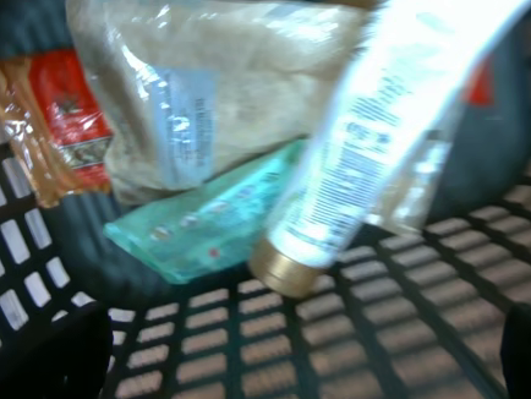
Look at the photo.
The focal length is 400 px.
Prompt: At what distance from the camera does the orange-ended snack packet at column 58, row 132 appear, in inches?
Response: 9.9

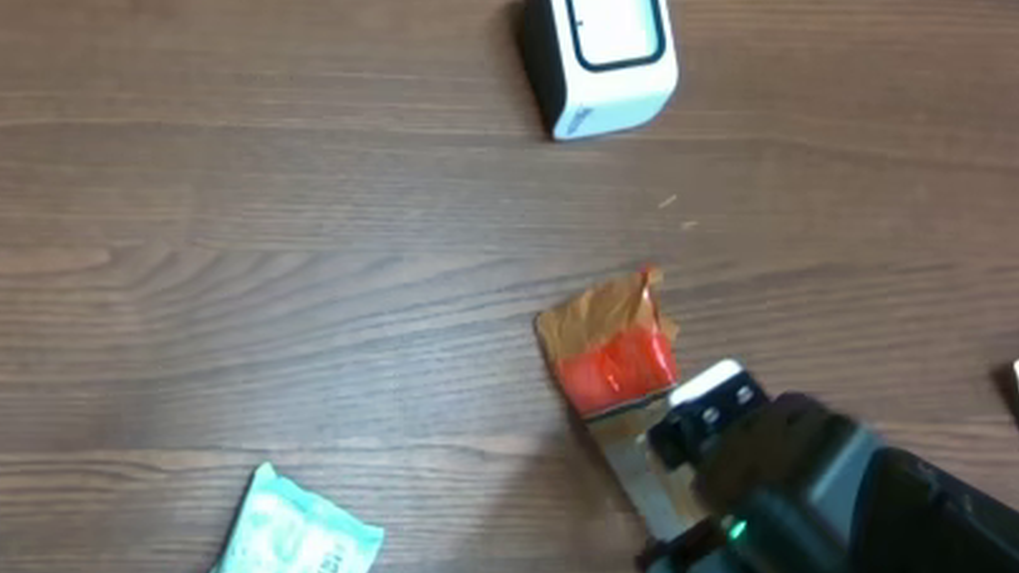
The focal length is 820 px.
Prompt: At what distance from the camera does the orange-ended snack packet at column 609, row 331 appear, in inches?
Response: 20.4

